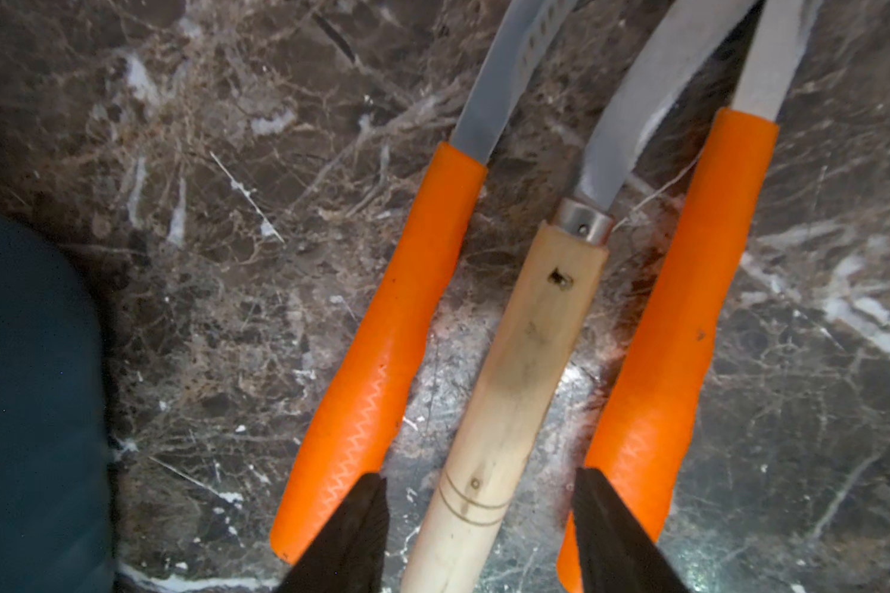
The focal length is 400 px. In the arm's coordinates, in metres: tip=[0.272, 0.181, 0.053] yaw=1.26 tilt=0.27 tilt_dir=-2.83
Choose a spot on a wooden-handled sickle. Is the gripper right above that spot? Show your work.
Wooden-handled sickle: pixel (528, 353)
Where the gripper would land: (495, 435)
Error right in the image ≈ 0.008 m
Error up in the image ≈ 0.024 m
Image right, in the arm's axes = (cos(yaw), sin(yaw)) = (cos(1.26), sin(1.26)) = (0.306, 0.952)
Image up, in the arm's axes = (-sin(yaw), cos(yaw)) = (-0.952, 0.306)
Move = error right × image right + error up × image up = 0.008 × (0.306, 0.952) + 0.024 × (-0.952, 0.306) = (-0.020, 0.015) m
Target = tip + move = (0.272, 0.181) + (-0.020, 0.015) = (0.252, 0.196) m
Distance to move = √((-0.020)² + 0.015²) = 0.025 m
Lined up (within 0.02 m)? 0.025 ≥ 0.02, so no
